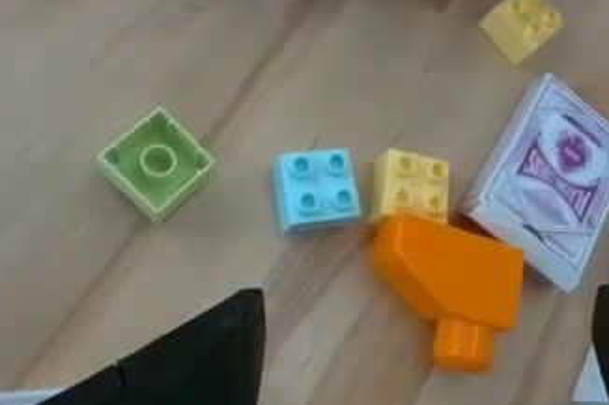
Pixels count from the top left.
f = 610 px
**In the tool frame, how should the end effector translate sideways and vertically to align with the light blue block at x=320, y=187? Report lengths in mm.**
36 mm left, 27 mm down

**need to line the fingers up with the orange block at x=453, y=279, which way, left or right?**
right

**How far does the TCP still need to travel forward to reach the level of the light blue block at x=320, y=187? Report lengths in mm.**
151 mm

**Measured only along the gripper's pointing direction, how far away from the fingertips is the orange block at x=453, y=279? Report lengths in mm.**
137 mm

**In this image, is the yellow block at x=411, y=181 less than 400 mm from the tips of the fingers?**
yes

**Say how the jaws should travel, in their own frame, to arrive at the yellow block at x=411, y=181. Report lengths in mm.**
4 mm right, 29 mm down, 168 mm forward

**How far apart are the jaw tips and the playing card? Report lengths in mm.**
217 mm

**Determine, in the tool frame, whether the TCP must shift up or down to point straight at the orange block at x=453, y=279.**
down

